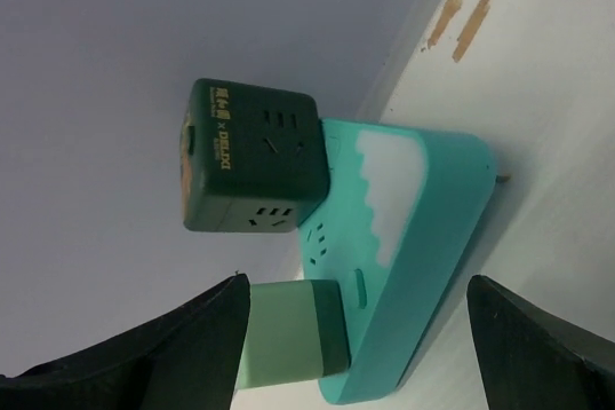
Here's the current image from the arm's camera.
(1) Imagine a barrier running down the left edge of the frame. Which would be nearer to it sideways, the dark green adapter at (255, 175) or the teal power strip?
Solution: The dark green adapter.
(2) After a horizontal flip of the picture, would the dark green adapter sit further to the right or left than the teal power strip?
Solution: Right.
